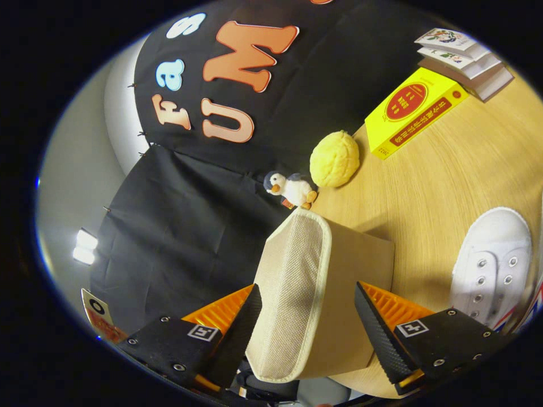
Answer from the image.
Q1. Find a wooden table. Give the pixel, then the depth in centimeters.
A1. 447,181, 16.4 cm

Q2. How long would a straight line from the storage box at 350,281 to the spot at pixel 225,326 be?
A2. About 14.7 cm.

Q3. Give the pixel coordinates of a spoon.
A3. Not in the image.

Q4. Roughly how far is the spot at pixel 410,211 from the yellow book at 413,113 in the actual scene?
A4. About 21.0 cm.

